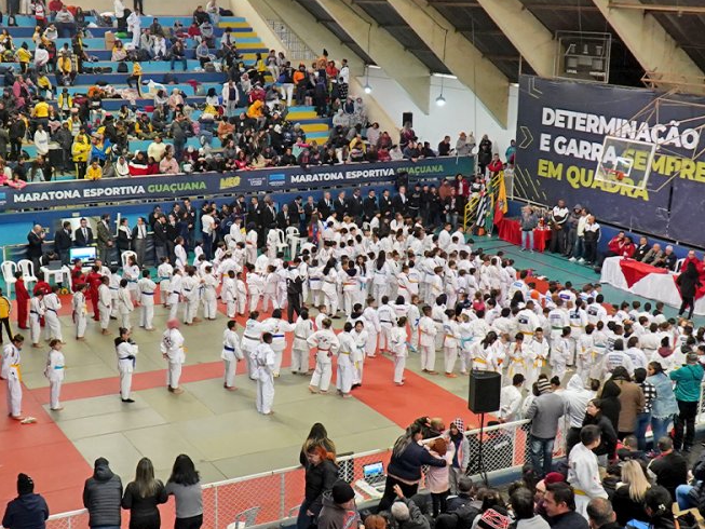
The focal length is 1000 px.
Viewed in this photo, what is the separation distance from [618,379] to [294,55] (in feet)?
94.2

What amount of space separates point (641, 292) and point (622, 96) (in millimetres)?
5802

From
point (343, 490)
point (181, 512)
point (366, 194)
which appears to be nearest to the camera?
point (343, 490)

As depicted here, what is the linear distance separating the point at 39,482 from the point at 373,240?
1299 cm

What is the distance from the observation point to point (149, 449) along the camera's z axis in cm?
1530

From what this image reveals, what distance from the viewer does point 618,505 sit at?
8.41 meters

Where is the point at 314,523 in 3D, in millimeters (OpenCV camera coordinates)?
(-405, 2774, 10680)

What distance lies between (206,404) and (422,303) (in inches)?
308

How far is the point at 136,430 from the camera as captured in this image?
632 inches

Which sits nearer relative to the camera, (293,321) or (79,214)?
(293,321)

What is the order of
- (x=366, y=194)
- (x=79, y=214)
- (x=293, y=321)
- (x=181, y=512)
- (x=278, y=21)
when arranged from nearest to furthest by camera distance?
(x=181, y=512) < (x=293, y=321) < (x=79, y=214) < (x=366, y=194) < (x=278, y=21)

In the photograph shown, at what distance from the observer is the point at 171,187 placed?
2811 cm

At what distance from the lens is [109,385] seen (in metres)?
18.1

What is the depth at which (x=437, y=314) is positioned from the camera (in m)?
19.5

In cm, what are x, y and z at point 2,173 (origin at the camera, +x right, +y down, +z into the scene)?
(-923, -241, 2614)

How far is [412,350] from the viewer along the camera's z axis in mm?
20830

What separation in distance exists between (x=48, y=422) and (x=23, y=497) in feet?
21.4

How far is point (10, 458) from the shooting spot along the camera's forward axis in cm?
1484

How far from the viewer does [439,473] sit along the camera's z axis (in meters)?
11.1

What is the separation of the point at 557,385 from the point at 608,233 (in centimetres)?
1571

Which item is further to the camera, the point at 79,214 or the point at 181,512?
the point at 79,214

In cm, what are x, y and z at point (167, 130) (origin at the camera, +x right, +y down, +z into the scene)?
(-587, -427, 3175)
